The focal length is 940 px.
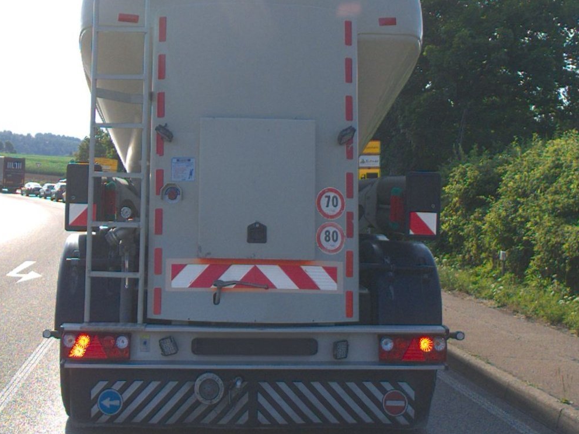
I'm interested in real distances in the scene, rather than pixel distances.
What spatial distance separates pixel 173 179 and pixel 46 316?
254 inches

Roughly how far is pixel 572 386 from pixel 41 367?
14.6ft

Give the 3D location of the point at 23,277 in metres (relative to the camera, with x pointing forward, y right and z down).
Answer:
(16.64, -4.77, 1.04)

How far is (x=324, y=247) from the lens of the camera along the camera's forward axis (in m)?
6.01

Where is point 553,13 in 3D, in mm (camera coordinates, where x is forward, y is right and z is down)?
(25039, 6834, -5075)

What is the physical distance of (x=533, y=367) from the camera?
8.26 metres

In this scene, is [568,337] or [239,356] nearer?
[239,356]

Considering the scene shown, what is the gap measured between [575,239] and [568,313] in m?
1.21

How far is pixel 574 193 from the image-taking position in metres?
13.6

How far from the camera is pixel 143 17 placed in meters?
6.23

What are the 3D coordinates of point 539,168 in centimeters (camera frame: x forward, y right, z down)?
(1524, 394, -74)

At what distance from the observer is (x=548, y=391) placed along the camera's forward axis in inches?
284

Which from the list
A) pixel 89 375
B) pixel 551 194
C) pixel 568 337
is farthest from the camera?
pixel 551 194

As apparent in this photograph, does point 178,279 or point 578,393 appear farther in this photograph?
point 578,393

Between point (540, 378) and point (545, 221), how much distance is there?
6.07m

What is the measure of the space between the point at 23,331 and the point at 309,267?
5508 mm

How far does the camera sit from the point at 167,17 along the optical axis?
6.05 meters

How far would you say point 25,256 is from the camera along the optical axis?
71.8 feet

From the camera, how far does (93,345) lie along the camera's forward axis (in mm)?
5737

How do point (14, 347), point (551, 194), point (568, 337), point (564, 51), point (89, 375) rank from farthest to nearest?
1. point (564, 51)
2. point (551, 194)
3. point (568, 337)
4. point (14, 347)
5. point (89, 375)

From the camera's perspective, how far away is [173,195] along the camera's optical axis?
19.5ft

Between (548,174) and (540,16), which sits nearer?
(548,174)

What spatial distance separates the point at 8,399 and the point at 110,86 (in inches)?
94.6
